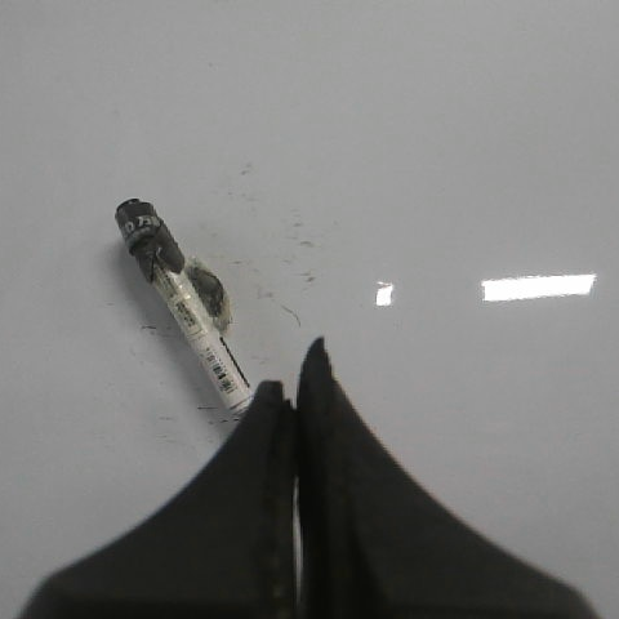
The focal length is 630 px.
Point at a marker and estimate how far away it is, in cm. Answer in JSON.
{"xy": [173, 274], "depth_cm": 30.9}
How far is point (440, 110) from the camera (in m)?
0.34
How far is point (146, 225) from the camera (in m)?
0.31
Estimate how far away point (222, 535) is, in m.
0.07
